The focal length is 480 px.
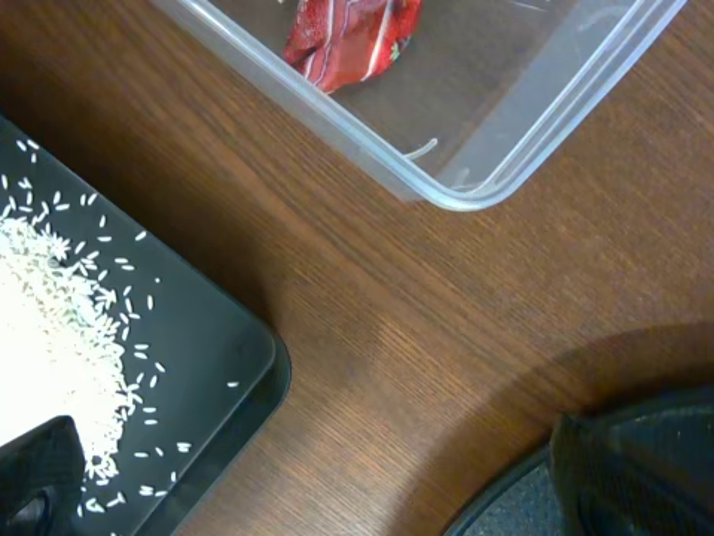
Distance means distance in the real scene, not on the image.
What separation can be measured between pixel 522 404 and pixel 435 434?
0.160ft

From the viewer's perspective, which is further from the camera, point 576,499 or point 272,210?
point 272,210

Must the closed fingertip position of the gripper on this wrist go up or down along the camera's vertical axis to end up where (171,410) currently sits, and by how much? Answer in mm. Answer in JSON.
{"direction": "down", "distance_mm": 38}

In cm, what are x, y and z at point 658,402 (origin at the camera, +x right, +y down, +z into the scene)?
(15.7, 7.1, 26.3)

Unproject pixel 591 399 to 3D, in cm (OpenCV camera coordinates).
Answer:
(12.3, 7.0, 26.3)

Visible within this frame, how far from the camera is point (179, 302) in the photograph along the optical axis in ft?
0.772

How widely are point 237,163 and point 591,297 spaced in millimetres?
196

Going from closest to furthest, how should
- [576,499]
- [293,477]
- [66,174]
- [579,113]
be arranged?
[576,499] → [579,113] → [66,174] → [293,477]

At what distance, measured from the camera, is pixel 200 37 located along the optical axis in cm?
23.7

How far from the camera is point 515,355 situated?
25.8 centimetres

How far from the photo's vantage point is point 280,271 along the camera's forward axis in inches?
9.65

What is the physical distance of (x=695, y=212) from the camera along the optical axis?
0.265 m

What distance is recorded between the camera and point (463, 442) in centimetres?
25.8

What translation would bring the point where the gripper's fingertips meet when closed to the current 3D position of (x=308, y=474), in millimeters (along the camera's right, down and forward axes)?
(-17, 74, 156)

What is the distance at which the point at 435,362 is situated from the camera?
25.4 centimetres

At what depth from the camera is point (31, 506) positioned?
0.252 feet

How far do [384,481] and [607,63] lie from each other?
0.694 feet

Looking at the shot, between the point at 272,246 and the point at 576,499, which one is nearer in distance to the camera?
the point at 576,499

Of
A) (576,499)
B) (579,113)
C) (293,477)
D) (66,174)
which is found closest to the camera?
(576,499)

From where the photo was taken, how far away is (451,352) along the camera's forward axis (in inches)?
10.04

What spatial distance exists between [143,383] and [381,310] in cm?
12.6

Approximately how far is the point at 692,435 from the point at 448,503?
0.132m

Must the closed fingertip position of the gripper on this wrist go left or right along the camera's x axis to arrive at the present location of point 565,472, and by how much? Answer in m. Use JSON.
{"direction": "right", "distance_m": 0.047}

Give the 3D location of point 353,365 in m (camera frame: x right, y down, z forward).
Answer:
(-0.002, 0.050, 0.250)

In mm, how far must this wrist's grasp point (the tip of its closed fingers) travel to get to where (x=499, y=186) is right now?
100

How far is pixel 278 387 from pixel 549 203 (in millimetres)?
168
